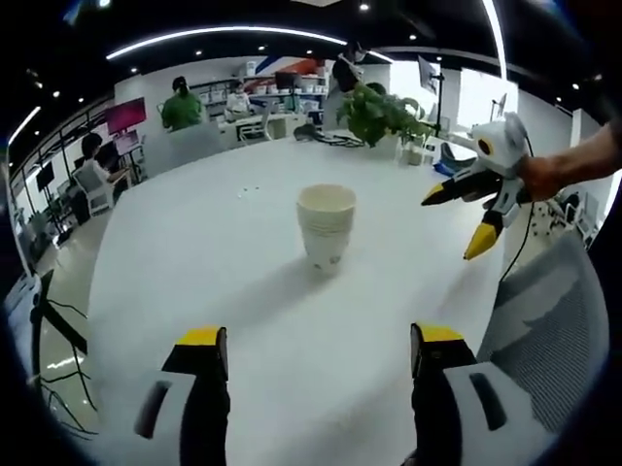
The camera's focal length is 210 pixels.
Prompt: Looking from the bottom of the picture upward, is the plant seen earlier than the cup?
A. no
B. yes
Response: A.

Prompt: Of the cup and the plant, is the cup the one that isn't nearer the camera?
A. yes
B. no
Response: B.

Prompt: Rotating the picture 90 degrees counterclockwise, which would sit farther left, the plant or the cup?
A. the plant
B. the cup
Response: A.

